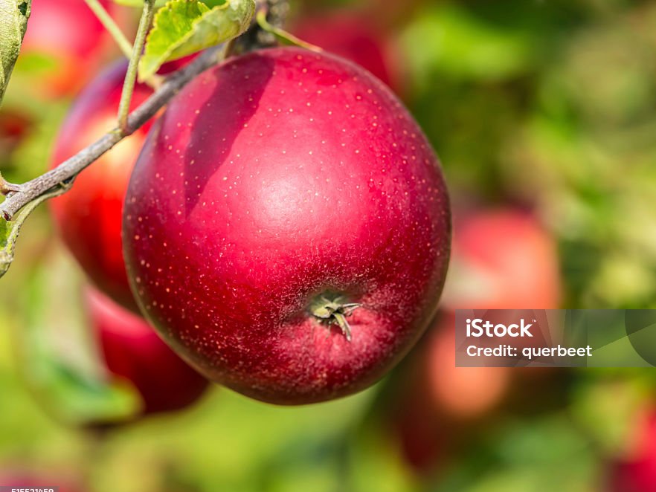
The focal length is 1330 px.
The ripe red apple @ (288, 227) — how wide is it in reality? Answer: 72 millimetres wide.
Depth of the green leaf @ (67, 351) from the viewer? Answer: 411 millimetres from the camera.
